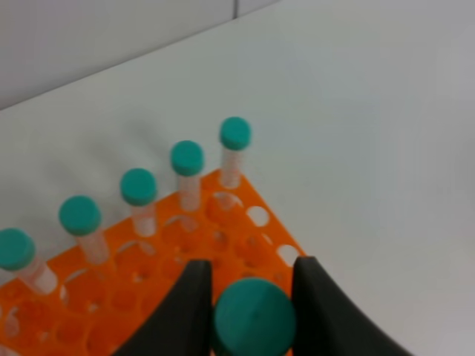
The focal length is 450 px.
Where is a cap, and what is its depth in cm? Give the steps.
Pixel: (17, 245)
Edge pixels: (17, 229), (17, 269)
Span in pixels = 269 − 229 = 40 px
Real span ≈ 2.0 cm
Distance = focal length × real span / span in pixels = 450 × 2.0 / 40 = 22.5 cm
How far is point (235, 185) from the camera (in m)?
0.328
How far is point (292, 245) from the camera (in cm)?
31.6
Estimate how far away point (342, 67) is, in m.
0.477
